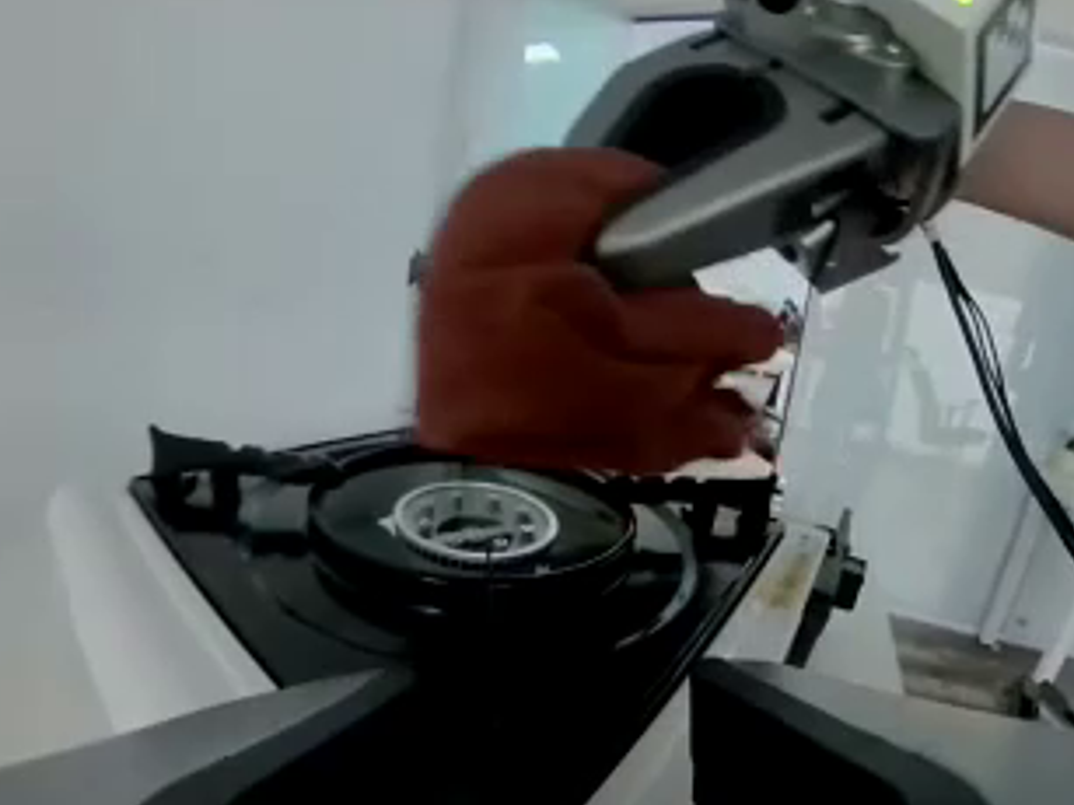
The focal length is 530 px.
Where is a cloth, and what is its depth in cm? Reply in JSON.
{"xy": [540, 365], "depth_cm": 14.2}
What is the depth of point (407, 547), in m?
0.19
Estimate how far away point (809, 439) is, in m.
1.97
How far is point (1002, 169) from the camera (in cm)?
19.2
